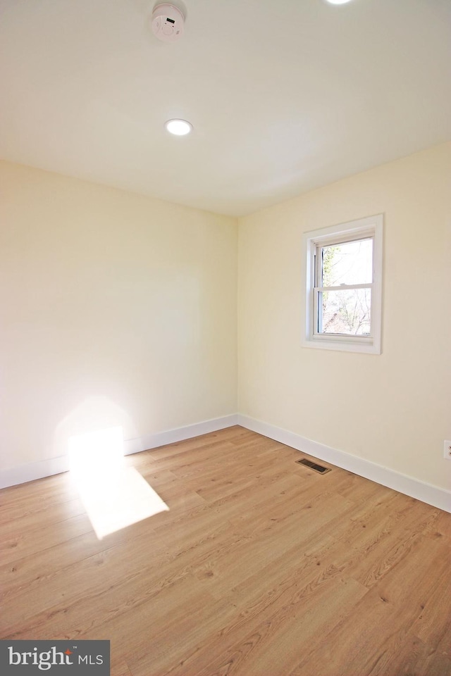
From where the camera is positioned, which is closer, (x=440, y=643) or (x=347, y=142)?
(x=440, y=643)

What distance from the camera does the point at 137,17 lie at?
1.26m

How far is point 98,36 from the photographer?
4.42 ft

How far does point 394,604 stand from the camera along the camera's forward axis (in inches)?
58.9

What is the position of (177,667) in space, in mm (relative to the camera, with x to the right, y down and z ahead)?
(-186, 1272, 1228)

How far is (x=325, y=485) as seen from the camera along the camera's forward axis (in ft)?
8.31

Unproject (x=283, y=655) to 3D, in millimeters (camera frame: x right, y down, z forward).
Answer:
(233, 1276, 1274)

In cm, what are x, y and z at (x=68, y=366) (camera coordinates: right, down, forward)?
(-136, 25, 275)

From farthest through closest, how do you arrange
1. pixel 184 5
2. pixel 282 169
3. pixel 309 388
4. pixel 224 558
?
pixel 309 388, pixel 282 169, pixel 224 558, pixel 184 5

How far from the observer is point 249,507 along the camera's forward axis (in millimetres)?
2254

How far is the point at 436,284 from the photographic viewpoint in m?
2.23

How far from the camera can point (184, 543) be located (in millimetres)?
1895

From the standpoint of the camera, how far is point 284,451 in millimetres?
3189

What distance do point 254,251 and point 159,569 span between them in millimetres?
3056

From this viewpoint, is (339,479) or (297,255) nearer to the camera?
(339,479)

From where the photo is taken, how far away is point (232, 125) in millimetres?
1960

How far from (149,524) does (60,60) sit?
2.58 meters

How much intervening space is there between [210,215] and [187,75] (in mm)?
2067

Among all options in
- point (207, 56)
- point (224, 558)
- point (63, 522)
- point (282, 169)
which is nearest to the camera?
point (207, 56)

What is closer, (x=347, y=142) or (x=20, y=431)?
(x=347, y=142)

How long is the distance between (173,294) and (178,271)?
0.26 metres

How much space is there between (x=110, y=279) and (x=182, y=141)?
4.48 ft

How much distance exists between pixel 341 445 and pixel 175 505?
153 cm
